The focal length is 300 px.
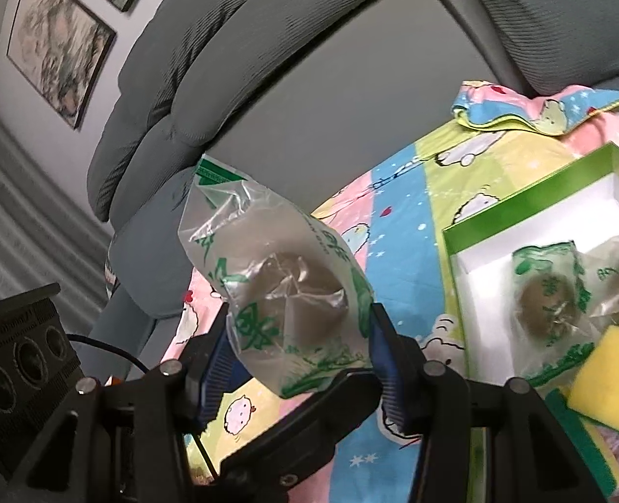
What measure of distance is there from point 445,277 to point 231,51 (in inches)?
25.23

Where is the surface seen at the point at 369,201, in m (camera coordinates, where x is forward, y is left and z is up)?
(0.586, -0.119, 0.100)

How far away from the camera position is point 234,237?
0.338 feet

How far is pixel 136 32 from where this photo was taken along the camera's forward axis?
0.726 metres

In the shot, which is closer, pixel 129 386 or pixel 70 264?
pixel 129 386

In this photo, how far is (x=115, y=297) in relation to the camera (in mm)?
1179

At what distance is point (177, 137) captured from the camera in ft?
2.454

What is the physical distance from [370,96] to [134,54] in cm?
75.4

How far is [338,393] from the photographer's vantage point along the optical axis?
7.6cm

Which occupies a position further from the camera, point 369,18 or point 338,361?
point 369,18

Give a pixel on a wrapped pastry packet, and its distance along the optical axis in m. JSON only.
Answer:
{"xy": [282, 286], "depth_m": 0.095}

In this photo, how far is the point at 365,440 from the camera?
249 mm

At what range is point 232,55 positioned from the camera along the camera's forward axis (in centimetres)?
56.7

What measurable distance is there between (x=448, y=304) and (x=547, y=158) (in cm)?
23.3

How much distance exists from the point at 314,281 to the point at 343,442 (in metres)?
0.253

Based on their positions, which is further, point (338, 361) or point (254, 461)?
point (338, 361)

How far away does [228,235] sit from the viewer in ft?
0.342

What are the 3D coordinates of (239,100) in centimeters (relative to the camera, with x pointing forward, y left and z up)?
(64.5, 16.8, 36.2)
